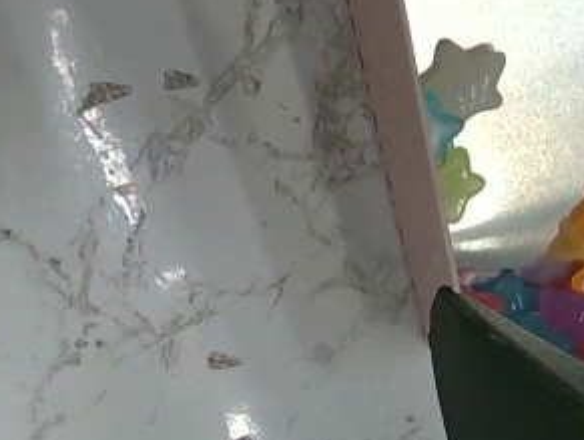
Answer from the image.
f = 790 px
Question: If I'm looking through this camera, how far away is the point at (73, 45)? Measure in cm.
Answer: 19.2 cm

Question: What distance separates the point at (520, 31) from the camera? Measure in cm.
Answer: 20.8 cm

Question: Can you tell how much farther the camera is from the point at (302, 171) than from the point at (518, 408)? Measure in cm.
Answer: 10.9 cm

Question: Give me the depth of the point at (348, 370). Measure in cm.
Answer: 25.3 cm

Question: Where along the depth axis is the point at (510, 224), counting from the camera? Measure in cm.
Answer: 23.4 cm

